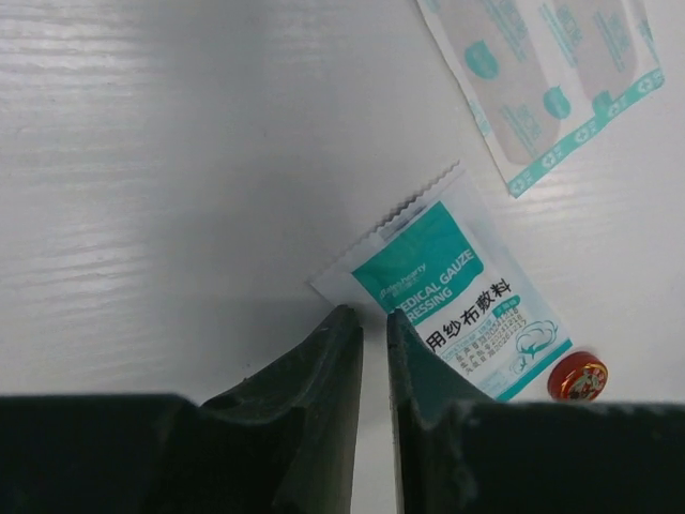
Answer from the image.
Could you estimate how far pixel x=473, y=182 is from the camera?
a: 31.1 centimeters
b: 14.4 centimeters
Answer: b
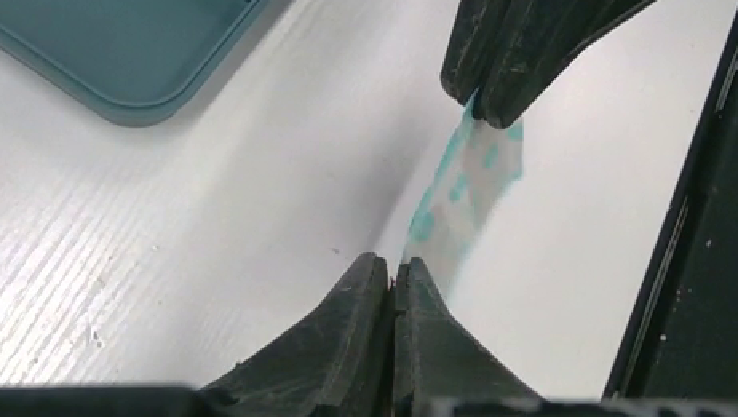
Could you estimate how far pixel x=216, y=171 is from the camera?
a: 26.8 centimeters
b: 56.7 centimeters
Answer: a
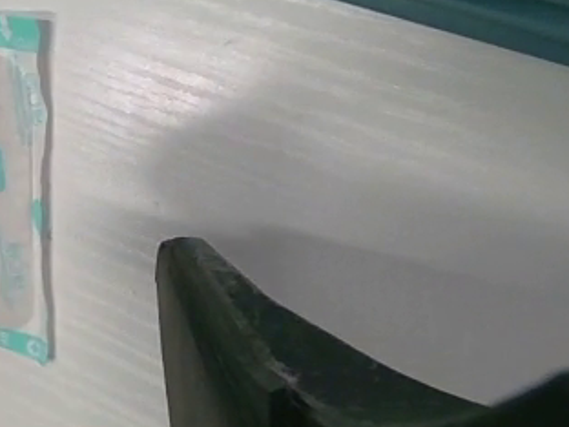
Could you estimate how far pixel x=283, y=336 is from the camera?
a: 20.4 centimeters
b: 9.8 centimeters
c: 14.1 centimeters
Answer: b
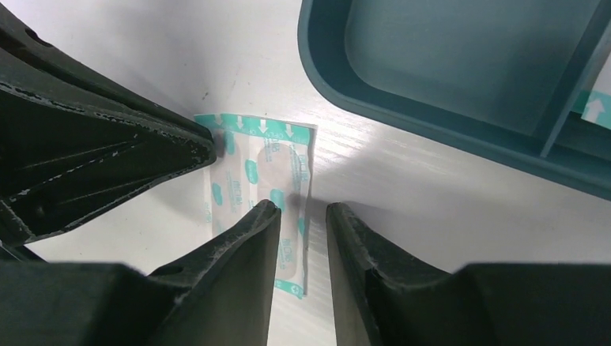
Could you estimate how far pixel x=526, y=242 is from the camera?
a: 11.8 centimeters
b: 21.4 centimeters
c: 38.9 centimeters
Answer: a
